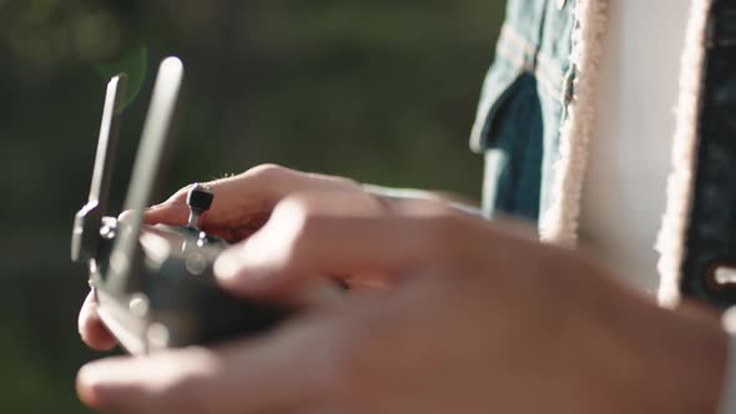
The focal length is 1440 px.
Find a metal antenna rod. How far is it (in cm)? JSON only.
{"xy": [145, 170], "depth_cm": 57.6}
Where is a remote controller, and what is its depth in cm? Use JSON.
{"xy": [156, 257], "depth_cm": 58.6}
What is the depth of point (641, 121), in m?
0.857
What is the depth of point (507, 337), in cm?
54.1
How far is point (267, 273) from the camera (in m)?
0.544
